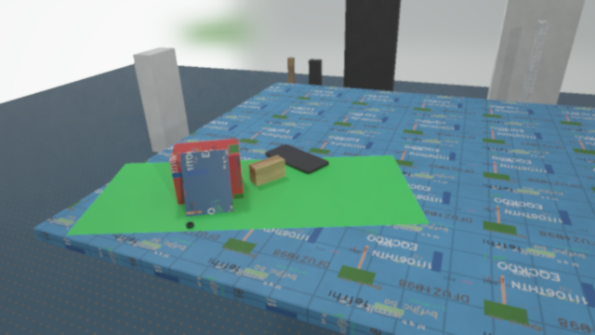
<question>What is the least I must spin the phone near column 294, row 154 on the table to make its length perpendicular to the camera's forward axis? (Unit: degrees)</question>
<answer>46</answer>
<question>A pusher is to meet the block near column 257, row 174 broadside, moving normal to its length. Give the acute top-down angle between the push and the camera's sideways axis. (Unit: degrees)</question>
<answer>56</answer>
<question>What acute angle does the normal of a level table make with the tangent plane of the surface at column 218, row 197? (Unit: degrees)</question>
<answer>25</answer>
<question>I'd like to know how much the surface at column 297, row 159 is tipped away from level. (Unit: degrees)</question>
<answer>0</answer>
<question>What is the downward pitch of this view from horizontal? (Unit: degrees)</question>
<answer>27</answer>
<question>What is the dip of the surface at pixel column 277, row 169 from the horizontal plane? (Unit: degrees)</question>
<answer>90</answer>
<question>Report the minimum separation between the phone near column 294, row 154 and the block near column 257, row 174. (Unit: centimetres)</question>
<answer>3.2</answer>
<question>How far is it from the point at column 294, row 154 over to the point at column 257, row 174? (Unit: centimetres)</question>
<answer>15.0</answer>
